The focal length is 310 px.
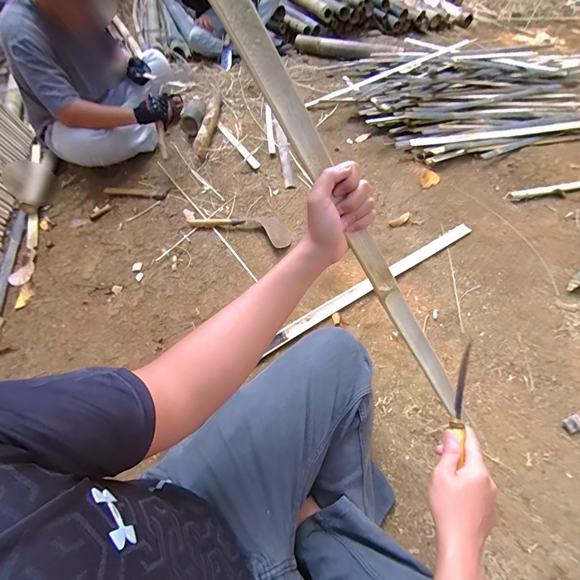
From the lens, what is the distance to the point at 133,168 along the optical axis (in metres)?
1.385

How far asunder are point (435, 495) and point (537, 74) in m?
2.096

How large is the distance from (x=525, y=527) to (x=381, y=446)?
293 millimetres

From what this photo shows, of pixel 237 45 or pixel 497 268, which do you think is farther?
pixel 497 268

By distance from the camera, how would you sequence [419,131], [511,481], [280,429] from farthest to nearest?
[419,131] → [511,481] → [280,429]

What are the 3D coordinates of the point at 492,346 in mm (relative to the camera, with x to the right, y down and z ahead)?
(542, 152, 831)

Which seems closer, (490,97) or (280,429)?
(280,429)

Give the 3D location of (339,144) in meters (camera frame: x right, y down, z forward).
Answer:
(0.231, -0.684, 1.459)

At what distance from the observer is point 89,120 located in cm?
118.0

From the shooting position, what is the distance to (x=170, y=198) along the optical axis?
1.278 m

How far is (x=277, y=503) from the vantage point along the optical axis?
0.460m

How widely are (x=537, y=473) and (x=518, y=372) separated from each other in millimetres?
230

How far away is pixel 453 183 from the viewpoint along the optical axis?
124.1 centimetres

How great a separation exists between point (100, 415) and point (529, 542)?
31.27 inches

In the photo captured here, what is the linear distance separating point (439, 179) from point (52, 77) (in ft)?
4.860

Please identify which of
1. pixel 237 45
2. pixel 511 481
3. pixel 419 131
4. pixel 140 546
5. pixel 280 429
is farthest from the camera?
pixel 419 131

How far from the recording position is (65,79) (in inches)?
43.36

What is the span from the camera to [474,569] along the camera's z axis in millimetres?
339

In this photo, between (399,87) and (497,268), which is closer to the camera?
(497,268)

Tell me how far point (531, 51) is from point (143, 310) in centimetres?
236.1

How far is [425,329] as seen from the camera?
2.878 feet

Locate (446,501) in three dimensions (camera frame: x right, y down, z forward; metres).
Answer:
(0.191, 0.259, 0.379)

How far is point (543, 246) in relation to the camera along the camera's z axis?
101.2 centimetres
